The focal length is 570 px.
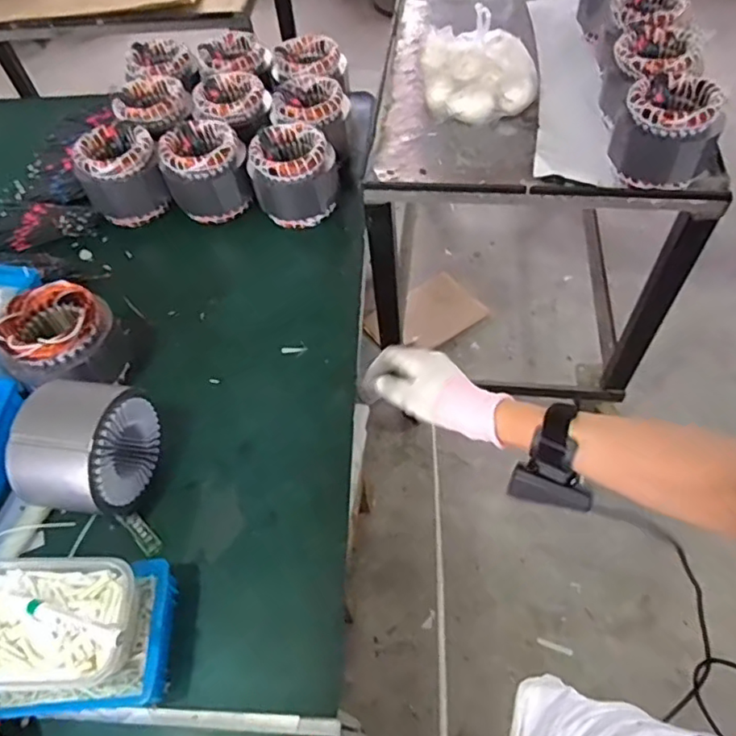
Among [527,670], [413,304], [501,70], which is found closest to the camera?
[501,70]

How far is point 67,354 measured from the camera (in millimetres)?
757

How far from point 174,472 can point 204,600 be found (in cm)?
18.1

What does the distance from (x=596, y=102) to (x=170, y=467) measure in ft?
3.134

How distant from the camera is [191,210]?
1.023m

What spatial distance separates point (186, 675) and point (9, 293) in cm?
57.8

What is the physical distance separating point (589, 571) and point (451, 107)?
1064mm

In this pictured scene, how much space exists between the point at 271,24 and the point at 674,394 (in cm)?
167.7

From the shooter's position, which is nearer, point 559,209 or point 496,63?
point 496,63

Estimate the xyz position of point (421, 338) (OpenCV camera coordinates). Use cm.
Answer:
(16.3, -9.1, 174.2)

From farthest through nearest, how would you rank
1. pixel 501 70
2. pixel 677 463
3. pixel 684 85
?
pixel 501 70
pixel 684 85
pixel 677 463

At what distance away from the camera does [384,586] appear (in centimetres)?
134.7

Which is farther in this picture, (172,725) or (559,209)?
(559,209)

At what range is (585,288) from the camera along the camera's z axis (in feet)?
5.885

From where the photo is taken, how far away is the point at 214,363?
870mm

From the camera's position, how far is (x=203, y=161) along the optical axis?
0.937 meters

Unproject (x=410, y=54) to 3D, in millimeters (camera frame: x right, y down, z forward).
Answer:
(86, -633, 1143)

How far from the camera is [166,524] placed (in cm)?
72.8

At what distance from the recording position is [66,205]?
103.4 centimetres

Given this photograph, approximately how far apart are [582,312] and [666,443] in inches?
56.22

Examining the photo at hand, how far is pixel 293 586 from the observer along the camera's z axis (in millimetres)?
689

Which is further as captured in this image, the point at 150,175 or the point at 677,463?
the point at 150,175

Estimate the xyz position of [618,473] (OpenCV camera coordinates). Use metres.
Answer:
(0.197, 0.083, 0.444)
